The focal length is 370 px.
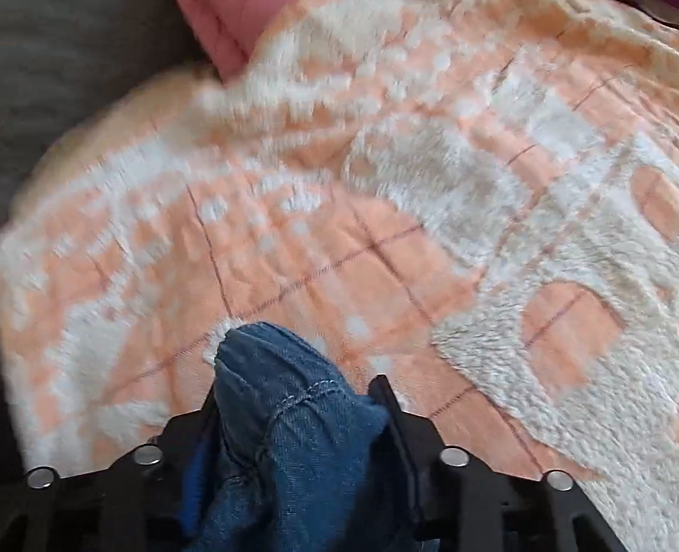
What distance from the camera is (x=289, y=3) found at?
0.239 metres

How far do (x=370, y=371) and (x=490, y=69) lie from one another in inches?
10.10

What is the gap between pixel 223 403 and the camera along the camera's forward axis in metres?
0.097

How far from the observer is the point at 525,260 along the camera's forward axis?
16.4cm

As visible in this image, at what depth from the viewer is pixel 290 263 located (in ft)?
0.580

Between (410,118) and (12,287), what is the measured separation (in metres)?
0.307

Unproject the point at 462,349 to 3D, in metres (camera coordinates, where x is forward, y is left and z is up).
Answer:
(0.147, -0.052, -0.030)

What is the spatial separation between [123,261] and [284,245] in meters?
0.103

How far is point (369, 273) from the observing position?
0.172 m

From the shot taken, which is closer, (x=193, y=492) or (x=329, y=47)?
(x=193, y=492)

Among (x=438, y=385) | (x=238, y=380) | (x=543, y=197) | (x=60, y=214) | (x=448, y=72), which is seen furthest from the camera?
(x=448, y=72)

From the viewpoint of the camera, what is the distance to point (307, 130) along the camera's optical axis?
238 millimetres

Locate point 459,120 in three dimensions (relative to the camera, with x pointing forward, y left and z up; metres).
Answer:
(0.215, -0.079, 0.100)

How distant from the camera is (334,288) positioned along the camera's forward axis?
0.168m

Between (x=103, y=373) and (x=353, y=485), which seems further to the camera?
(x=103, y=373)

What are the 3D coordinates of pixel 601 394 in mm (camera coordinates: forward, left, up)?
(123, -114, -47)

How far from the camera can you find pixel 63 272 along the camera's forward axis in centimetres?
19.4

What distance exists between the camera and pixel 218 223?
0.196 meters

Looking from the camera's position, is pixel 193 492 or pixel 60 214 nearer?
pixel 193 492

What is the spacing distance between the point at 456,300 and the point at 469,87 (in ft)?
0.576

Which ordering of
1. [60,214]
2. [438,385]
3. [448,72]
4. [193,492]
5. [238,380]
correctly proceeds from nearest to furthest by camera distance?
1. [193,492]
2. [238,380]
3. [438,385]
4. [60,214]
5. [448,72]

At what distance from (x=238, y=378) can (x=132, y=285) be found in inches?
4.98

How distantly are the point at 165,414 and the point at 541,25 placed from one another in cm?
43.8
